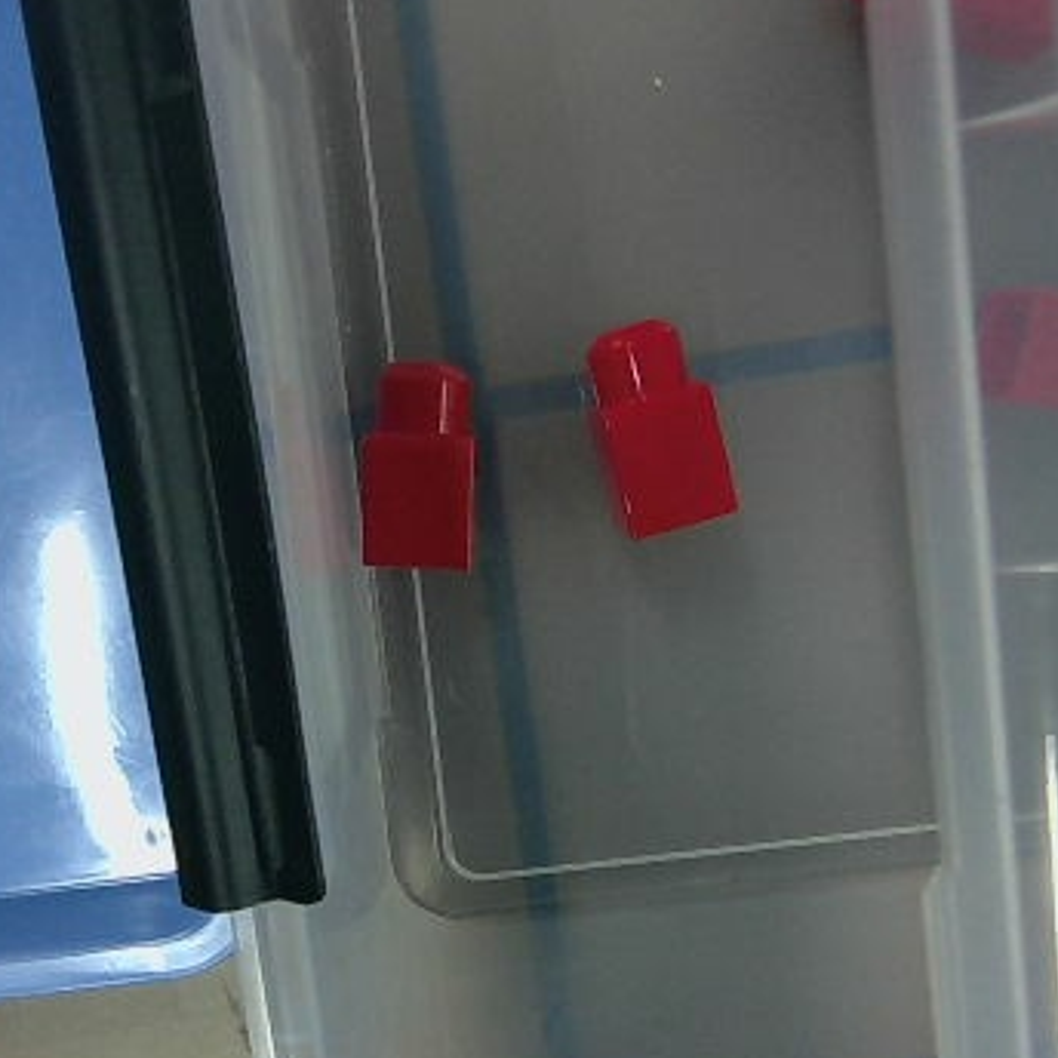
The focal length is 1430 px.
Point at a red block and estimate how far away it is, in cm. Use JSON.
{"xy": [653, 416], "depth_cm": 38.8}
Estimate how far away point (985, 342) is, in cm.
42.0
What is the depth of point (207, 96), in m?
0.24
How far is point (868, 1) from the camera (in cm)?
40.1
